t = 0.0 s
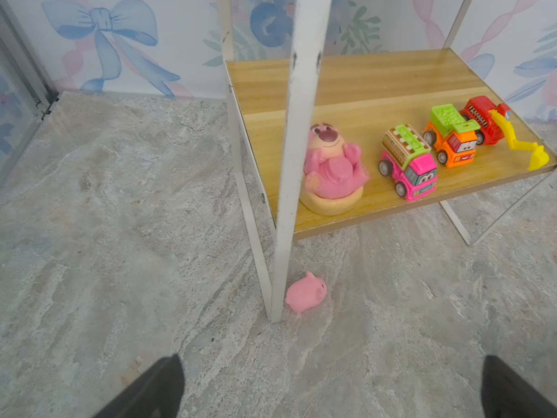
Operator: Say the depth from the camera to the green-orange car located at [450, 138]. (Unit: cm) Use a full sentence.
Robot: The camera is 23.7 centimetres from the green-orange car located at [450, 138].
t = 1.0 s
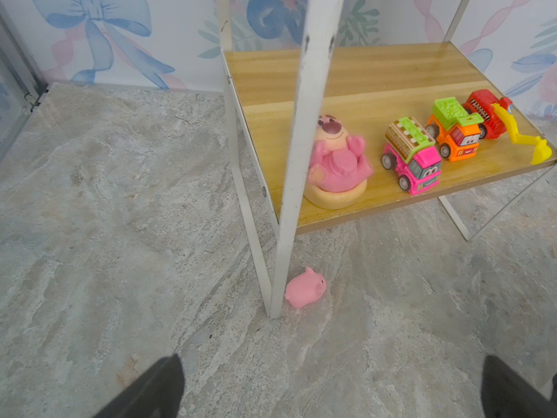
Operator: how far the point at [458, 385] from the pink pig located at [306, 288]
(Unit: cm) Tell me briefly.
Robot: About 18.4 centimetres, straight-line.
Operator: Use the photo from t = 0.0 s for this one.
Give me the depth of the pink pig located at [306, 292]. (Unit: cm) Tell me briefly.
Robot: Looks like 33.1 centimetres.
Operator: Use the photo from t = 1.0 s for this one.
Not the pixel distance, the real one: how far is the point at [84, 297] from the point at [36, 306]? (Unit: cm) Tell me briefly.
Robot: I'd say 3.9 centimetres.
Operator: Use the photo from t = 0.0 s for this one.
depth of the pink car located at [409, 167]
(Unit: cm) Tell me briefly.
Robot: I'd say 21.4 centimetres.
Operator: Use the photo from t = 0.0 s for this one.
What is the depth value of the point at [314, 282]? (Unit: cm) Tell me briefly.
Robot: Looks like 33.5 centimetres.
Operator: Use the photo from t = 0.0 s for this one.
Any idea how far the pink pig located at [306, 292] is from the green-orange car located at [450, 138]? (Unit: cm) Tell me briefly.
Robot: That's roughly 20.2 centimetres.
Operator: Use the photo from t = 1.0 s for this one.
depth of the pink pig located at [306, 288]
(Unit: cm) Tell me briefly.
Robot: About 32.6 centimetres from the camera.
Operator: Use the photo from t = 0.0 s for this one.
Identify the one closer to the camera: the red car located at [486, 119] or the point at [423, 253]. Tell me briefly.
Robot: Pretty sure it's the red car located at [486, 119].
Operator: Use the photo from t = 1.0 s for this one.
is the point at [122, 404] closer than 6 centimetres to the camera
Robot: No.
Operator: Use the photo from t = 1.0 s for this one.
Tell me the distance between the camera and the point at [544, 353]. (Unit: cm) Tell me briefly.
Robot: Maybe 31.5 centimetres.
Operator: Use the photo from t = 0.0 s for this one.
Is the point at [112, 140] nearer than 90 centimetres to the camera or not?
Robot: Yes.
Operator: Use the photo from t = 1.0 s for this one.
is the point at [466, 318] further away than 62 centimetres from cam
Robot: No.
